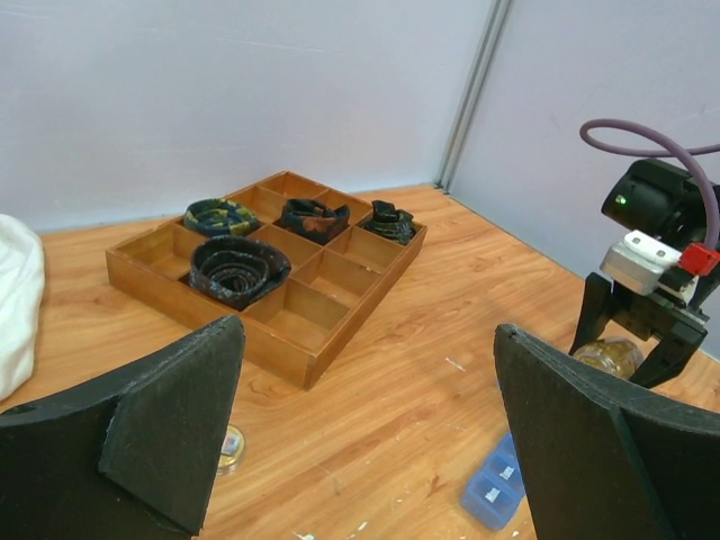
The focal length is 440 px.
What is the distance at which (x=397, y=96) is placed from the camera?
82.1cm

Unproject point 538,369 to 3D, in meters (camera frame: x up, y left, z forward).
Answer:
(-0.024, -0.043, 0.110)

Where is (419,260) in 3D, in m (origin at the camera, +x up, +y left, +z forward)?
(0.021, -0.081, 0.685)

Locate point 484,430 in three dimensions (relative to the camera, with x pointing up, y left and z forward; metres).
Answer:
(-0.154, -0.116, 0.432)

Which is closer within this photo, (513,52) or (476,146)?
(513,52)

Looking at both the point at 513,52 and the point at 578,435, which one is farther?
the point at 513,52

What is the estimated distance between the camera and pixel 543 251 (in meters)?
0.896

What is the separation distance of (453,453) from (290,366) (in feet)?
0.562

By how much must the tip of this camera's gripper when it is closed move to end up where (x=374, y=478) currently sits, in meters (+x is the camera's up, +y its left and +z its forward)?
(-0.152, -0.007, 0.215)

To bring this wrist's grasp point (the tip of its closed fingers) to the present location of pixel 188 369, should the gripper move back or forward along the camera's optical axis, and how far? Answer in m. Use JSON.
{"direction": "back", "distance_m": 0.044}

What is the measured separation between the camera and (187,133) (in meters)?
0.613

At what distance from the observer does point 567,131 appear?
81.0 cm

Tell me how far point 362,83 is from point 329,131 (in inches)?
3.90

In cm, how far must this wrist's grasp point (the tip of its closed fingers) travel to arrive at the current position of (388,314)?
40.7

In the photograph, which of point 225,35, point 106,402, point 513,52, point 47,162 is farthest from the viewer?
point 513,52

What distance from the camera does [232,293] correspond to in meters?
0.417

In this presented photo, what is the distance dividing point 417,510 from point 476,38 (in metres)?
0.858

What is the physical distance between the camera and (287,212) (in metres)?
0.565

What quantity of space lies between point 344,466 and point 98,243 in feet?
1.361

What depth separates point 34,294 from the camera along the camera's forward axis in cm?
42.6

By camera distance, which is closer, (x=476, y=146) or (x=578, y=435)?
(x=578, y=435)

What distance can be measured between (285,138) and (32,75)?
33.6 cm

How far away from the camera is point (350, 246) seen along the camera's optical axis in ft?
2.087

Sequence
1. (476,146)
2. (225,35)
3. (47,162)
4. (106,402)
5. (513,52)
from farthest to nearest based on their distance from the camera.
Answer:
1. (476,146)
2. (513,52)
3. (225,35)
4. (47,162)
5. (106,402)

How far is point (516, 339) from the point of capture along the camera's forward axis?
128mm

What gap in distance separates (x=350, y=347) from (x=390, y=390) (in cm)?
7.1

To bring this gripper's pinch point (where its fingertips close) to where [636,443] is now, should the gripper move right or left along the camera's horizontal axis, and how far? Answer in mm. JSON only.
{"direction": "right", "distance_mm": 44}
